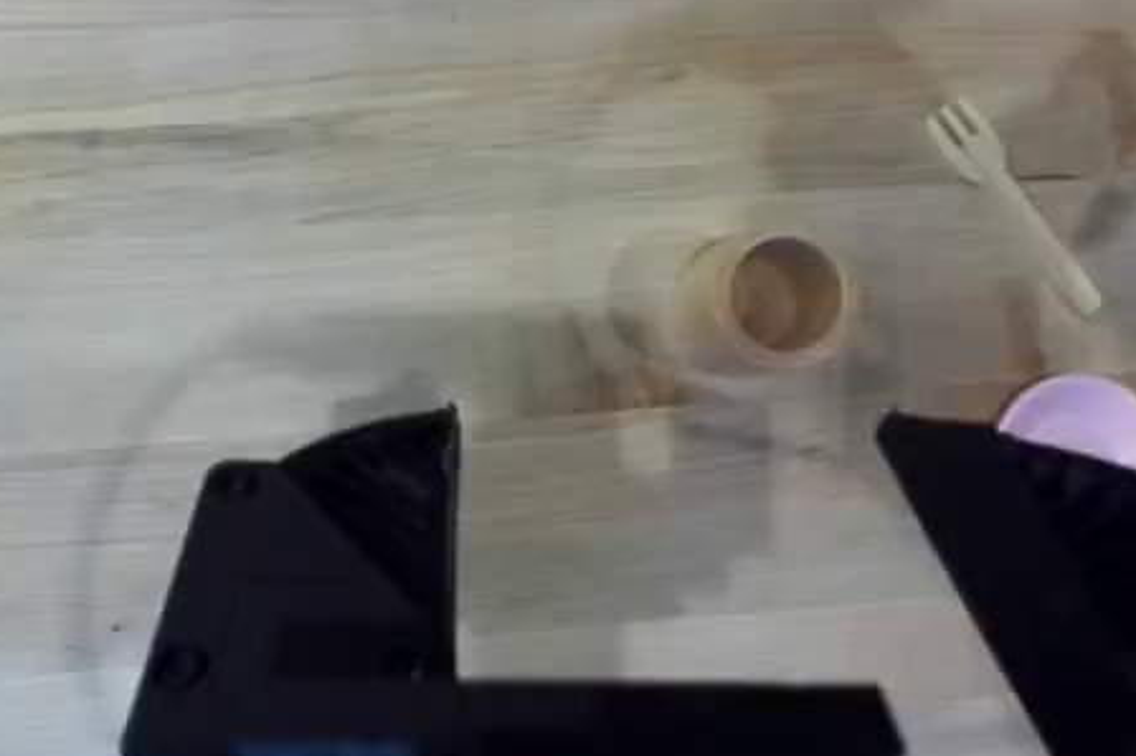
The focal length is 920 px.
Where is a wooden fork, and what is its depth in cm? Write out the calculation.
Location: (959, 128)
Opposite edges: (946, 108), (1084, 315)
Size in the image = √((1084 − 946)² + (315 − 108)²) = 249 px
True size ≈ 11.1 cm
Depth = focal length × true size ÷ size in the image = 920 × 11.1 ÷ 249 = 41.0 cm
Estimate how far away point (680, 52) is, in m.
0.413
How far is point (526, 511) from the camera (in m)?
0.399
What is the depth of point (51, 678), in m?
0.386
